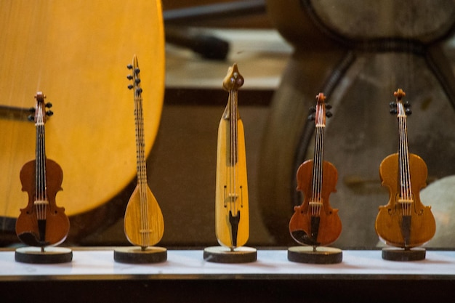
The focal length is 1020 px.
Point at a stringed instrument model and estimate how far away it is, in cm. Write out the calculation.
Location: (142, 196)
Edge pixels: (135, 55), (144, 248)
Apparent span = √((144 − 135)² + (248 − 55)²) = 193 px
Physical span ≈ 17.0 cm
Distance = focal length × physical span / apparent span = 1020 × 17.0 / 193 = 89.8 cm
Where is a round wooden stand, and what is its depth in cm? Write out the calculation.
Location: (43, 255)
Edge pixels: (14, 255), (72, 255)
Apparent span = 72 − 14 = 58 px
Physical span ≈ 5.0 cm
Distance = focal length × physical span / apparent span = 1020 × 5.0 / 58 = 87.9 cm
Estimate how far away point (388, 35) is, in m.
1.13
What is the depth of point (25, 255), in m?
0.89
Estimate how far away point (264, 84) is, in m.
1.13
